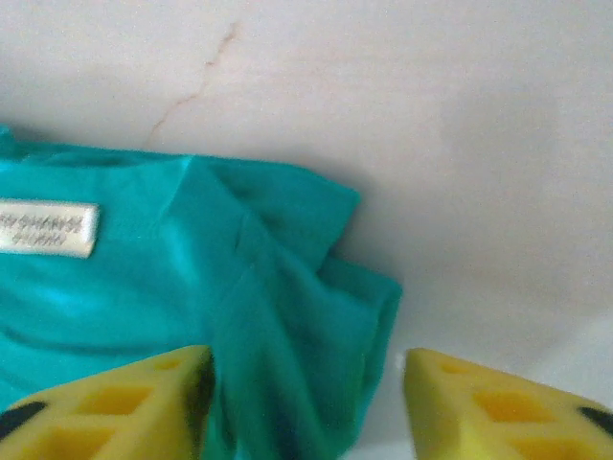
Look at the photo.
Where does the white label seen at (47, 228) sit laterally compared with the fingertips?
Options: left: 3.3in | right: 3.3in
left: 3.3in
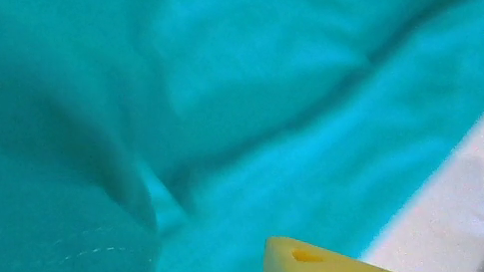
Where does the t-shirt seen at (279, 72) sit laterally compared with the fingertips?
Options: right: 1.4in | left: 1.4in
right: 1.4in
